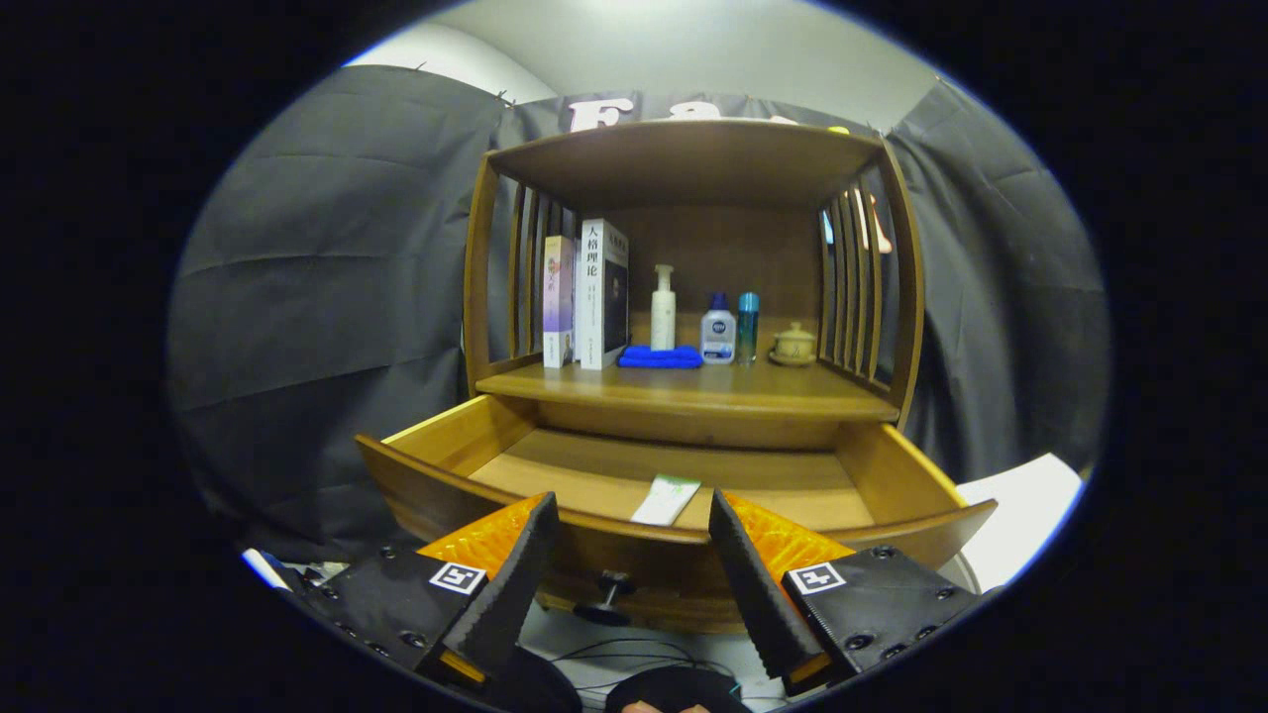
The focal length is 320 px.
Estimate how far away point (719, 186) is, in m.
0.488
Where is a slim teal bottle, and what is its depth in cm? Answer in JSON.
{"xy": [746, 333], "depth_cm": 54.9}
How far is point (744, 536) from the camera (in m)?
0.098
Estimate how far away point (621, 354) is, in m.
0.552
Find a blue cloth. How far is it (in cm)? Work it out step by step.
Location: (680, 357)
Edge pixels: (620, 356), (700, 356)
Size in the image = 700 - 620 = 80 px
Actual size ≈ 12.9 cm
Distance = focal length · actual size / size in the image = 320 · 12.9 / 80 = 51.6 cm
